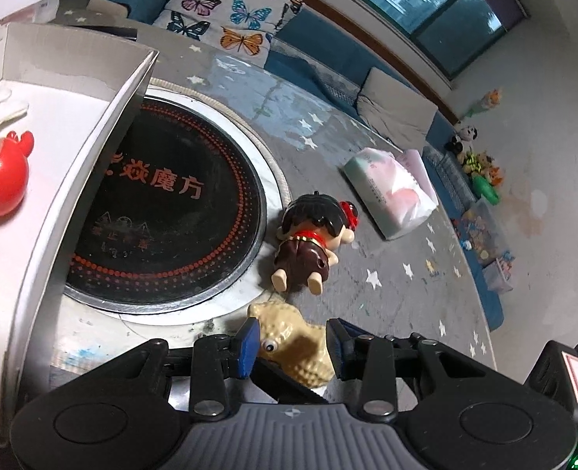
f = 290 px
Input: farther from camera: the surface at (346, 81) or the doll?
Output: The surface at (346, 81)
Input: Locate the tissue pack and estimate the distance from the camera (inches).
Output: (393, 190), 14.0 in
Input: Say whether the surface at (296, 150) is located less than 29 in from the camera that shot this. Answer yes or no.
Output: Yes
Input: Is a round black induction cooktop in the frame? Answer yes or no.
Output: Yes
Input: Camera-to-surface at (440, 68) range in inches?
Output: 90.9 in
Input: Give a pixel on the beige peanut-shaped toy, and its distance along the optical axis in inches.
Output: (292, 345), 6.7 in
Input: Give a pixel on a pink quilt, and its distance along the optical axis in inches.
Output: Pink quilt not found
